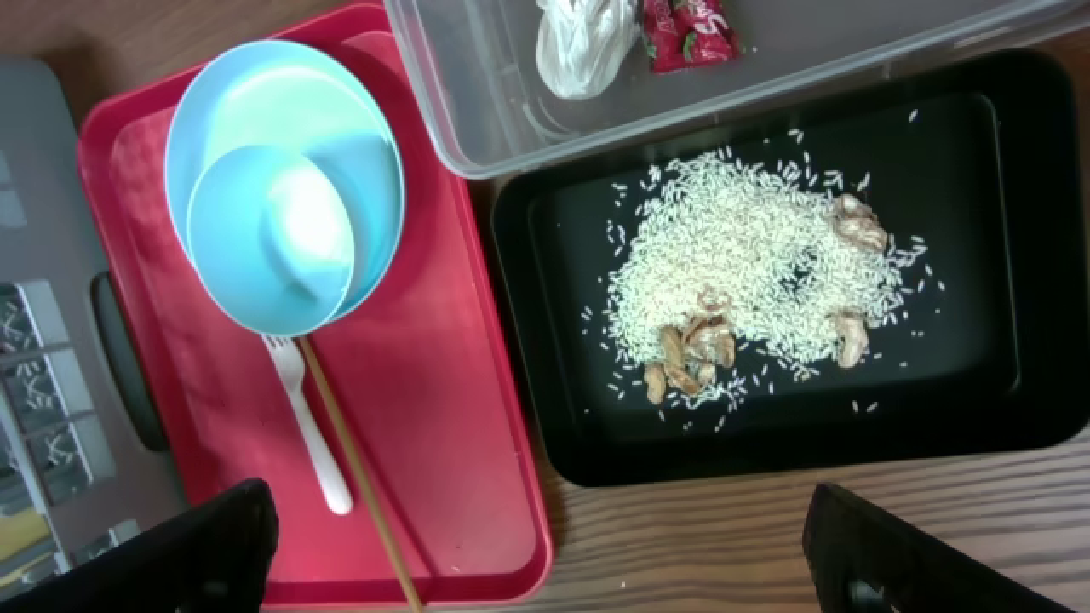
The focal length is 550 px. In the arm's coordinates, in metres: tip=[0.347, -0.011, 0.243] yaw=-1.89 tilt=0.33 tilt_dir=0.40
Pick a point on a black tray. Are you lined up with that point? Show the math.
Black tray: pixel (975, 167)
Going straight down, the gripper lands at: (633, 291)
Gap right in the picture ≈ 0.170 m
Gap up in the picture ≈ 0.072 m
Picture right, in the arm's axes = (cos(yaw), sin(yaw)) = (cos(-1.89), sin(-1.89)) = (-0.314, -0.949)
Picture up, in the arm's axes = (-sin(yaw), cos(yaw)) = (0.949, -0.314)
Move = gap right * picture right + gap up * picture up = 0.170 * (-0.314, -0.949) + 0.072 * (0.949, -0.314) = (0.015, -0.184) m
Goal = tip + move = (0.347, -0.011) + (0.015, -0.184) = (0.362, -0.195) m
Distance to move = sqrt(0.015^2 + (-0.184)^2) = 0.185 m
Lined up (within 0.02 m)? 0.185 >= 0.02, so no
